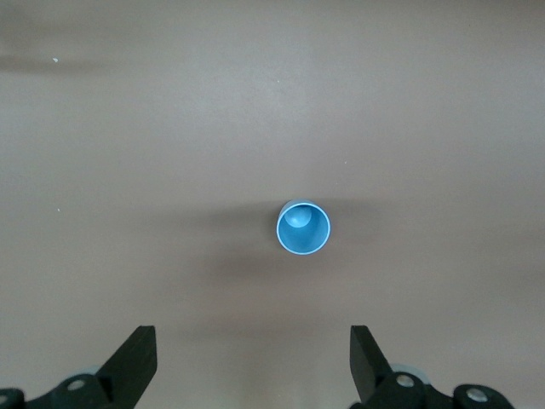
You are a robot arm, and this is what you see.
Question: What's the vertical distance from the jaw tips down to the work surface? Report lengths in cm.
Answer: The drop is 40.5 centimetres.

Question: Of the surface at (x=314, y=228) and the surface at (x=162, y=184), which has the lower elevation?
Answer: The surface at (x=162, y=184) is lower.

